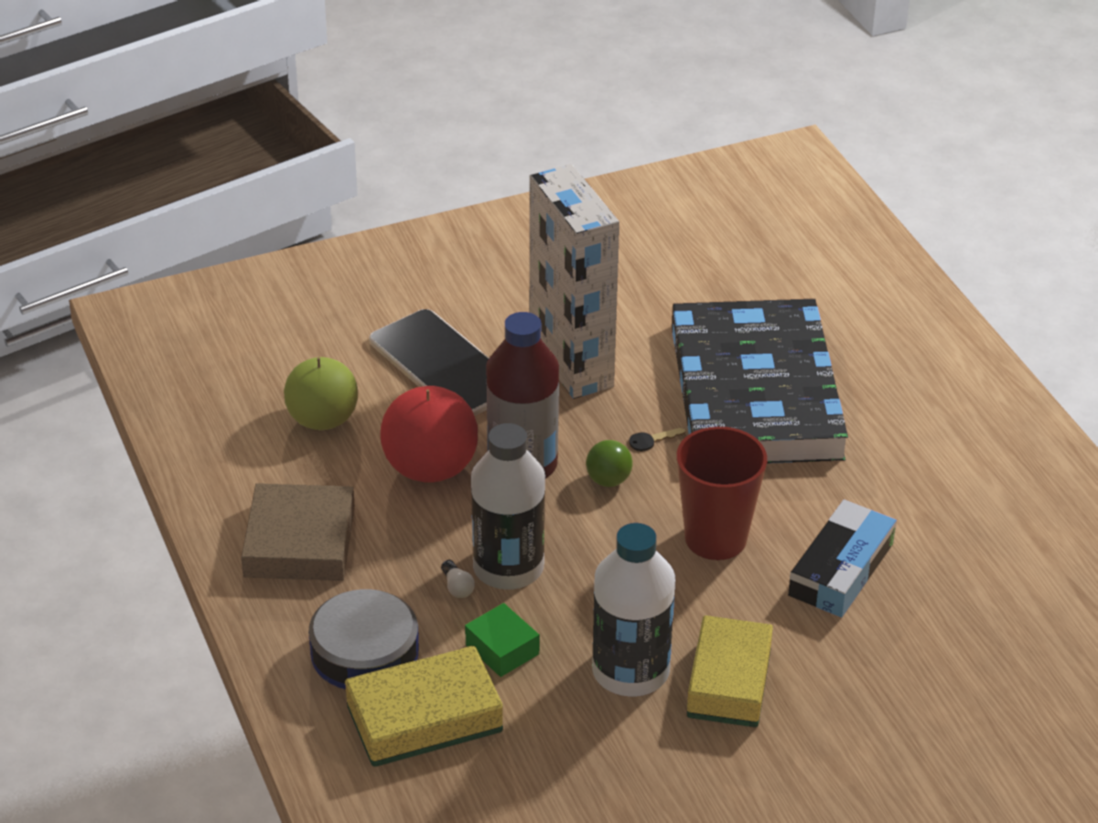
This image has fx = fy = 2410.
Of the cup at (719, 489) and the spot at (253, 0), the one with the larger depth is the spot at (253, 0).
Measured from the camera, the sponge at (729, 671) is 1.85 meters away.
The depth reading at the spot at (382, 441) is 2.03 meters.
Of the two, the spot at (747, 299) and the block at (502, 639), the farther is the spot at (747, 299).
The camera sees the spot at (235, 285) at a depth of 2.25 meters.
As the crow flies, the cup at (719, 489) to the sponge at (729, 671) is 0.15 meters.
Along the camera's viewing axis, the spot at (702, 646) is 1.87 meters out.
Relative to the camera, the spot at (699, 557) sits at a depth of 1.98 meters.
